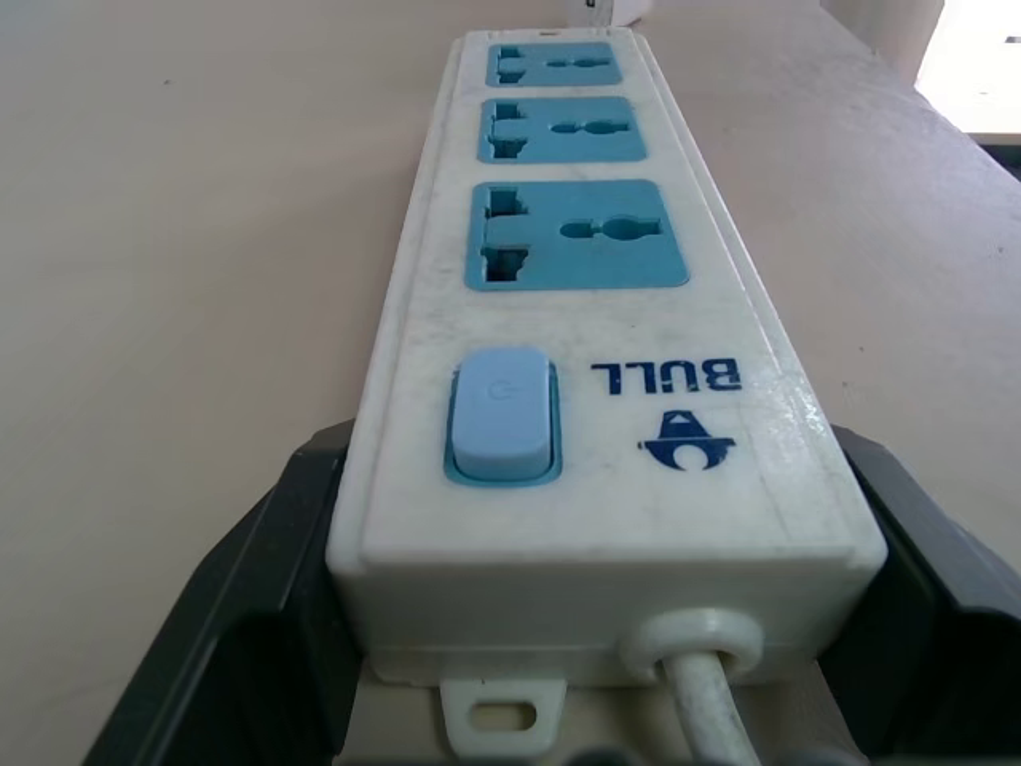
Before I do anything, I need to know how wide the blue switch is. Measure in m. Answer: Somewhere near 0.011 m.
Between the blue switch at [501, 423] and the power strip at [597, 487], how far is it, in m? Answer: Straight line: 0.012 m.
